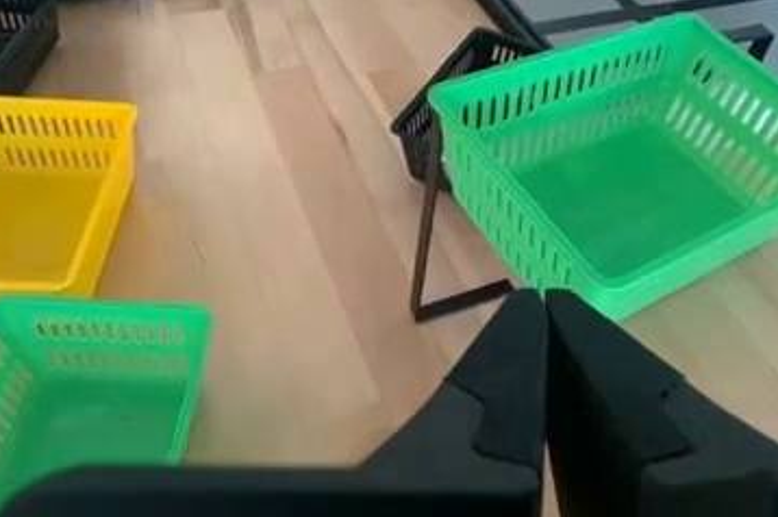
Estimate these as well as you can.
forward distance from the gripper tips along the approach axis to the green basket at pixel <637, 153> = 24.8 centimetres
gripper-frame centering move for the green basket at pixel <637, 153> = 7.6 centimetres right and 4.0 centimetres down
